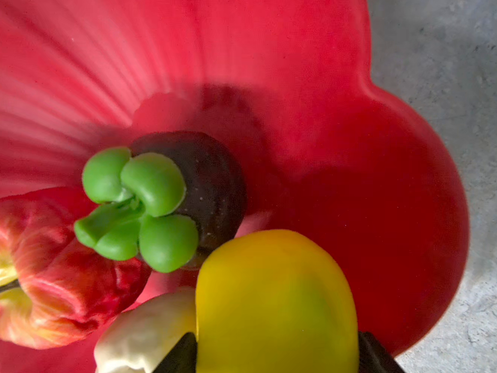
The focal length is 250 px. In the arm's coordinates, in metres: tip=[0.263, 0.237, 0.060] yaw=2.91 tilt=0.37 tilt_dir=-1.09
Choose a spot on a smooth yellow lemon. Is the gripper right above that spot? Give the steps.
Smooth yellow lemon: at (276, 370)
Going straight down, the gripper lands at: (272, 346)
Error right in the image ≈ 0.007 m
Error up in the image ≈ 0.011 m (measured parallel to the ground, though from here the point appears below the landing spot)
Image right, in the arm's axes = (cos(yaw), sin(yaw)) = (cos(2.91), sin(2.91)) = (-0.973, 0.230)
Image up, in the arm's axes = (-sin(yaw), cos(yaw)) = (-0.230, -0.973)
Move = error right × image right + error up × image up = 0.007 × (-0.973, 0.230) + 0.011 × (-0.230, -0.973) = (-0.009, -0.009) m
Goal = tip + move = (0.263, 0.237) + (-0.009, -0.009) = (0.254, 0.228) m
Length of the move = √((-0.009)² + (-0.009)²) = 0.013 m
Lined up (within 0.02 m)? 0.013 < 0.02, so yes
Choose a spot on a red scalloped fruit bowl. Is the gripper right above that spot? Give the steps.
Red scalloped fruit bowl: at (49, 69)
Going straight down, the gripper lands at: (272, 346)
Error right in the image ≈ -0.120 m
Error up in the image ≈ 0.104 m
Image right, in the arm's axes = (cos(yaw), sin(yaw)) = (cos(2.91), sin(2.91)) = (-0.973, 0.230)
Image up, in the arm's axes = (-sin(yaw), cos(yaw)) = (-0.230, -0.973)
Move = error right × image right + error up × image up = -0.120 × (-0.973, 0.230) + 0.104 × (-0.230, -0.973) = (0.093, -0.129) m
Goal = tip + move = (0.263, 0.237) + (0.093, -0.129) = (0.356, 0.108) m
Length of the move = √(0.093² + (-0.129)²) = 0.159 m
Lined up (within 0.02 m)? 0.159 ≥ 0.02, so no
